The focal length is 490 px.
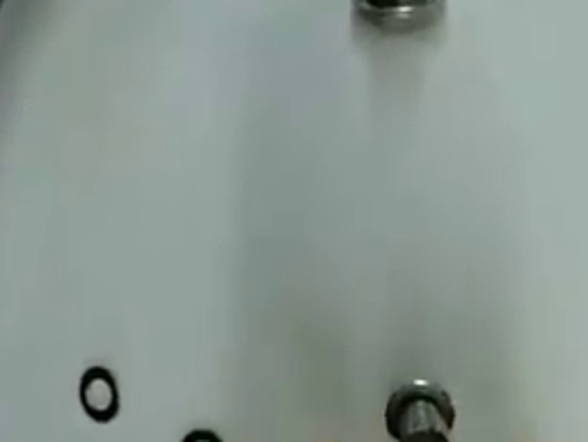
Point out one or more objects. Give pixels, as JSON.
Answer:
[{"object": "small upright steel bolt", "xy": [419, 427]}]

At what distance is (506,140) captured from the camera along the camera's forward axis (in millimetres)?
145

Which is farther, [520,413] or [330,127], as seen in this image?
[330,127]

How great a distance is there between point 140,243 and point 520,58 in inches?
5.84

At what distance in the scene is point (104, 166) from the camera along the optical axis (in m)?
0.18

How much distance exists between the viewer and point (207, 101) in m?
0.17

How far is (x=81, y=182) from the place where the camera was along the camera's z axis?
180mm

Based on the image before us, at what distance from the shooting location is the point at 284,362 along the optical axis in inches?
5.59

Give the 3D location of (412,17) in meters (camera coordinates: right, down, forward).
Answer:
(0.038, -0.070, 0.153)

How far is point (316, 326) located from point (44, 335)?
0.352ft

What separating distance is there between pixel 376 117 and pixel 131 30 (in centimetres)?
12.0

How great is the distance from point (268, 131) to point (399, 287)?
0.225 feet

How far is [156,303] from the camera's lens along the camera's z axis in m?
0.16

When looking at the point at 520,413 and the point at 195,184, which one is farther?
the point at 195,184

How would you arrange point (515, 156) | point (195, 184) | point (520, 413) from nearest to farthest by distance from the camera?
point (520, 413), point (515, 156), point (195, 184)

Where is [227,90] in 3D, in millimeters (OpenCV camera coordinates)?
(-26, -48, 175)

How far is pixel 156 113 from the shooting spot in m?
0.18

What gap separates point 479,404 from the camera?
125 mm
